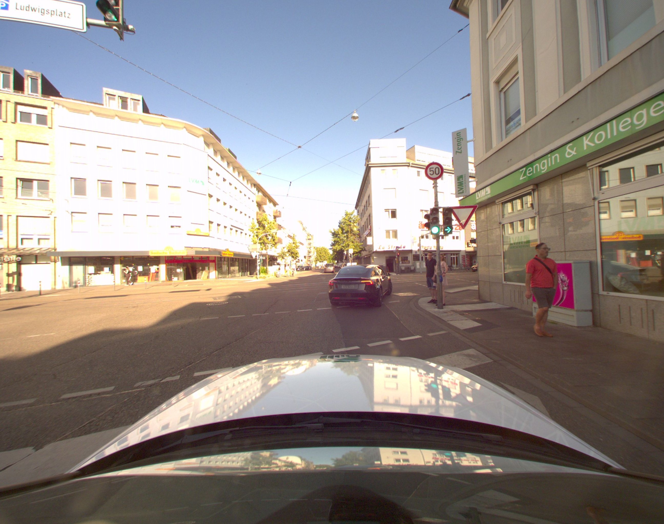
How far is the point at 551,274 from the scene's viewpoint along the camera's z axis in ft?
15.5

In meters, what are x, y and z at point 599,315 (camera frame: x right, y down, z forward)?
(5.16, 1.07, 4.88)

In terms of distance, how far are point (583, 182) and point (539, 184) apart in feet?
3.61

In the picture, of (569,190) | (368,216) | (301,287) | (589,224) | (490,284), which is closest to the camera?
(589,224)

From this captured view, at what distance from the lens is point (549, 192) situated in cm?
595

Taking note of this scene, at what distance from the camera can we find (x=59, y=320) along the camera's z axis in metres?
7.34

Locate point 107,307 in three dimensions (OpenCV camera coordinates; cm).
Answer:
(-878, 177, 950)

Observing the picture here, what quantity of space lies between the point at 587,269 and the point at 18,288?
35.2 m

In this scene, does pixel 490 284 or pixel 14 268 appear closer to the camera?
pixel 490 284

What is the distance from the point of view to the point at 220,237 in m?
30.6

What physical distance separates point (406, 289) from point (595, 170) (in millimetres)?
8659

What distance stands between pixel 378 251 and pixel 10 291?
1455 inches

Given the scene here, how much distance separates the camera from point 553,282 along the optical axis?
4684 mm

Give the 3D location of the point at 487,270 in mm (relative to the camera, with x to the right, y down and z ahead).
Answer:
(5143, 327, 8443)

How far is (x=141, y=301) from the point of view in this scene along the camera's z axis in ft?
36.6

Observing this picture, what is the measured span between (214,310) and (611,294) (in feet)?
32.4

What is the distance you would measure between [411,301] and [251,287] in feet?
37.0

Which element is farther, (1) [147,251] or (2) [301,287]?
(1) [147,251]

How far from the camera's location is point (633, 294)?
429cm

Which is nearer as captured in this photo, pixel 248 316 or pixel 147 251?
pixel 248 316

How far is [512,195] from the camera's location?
7035mm

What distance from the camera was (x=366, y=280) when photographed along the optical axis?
800 cm

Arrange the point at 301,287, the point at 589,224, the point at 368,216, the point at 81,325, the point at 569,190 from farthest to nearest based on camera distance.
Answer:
the point at 368,216
the point at 301,287
the point at 81,325
the point at 569,190
the point at 589,224
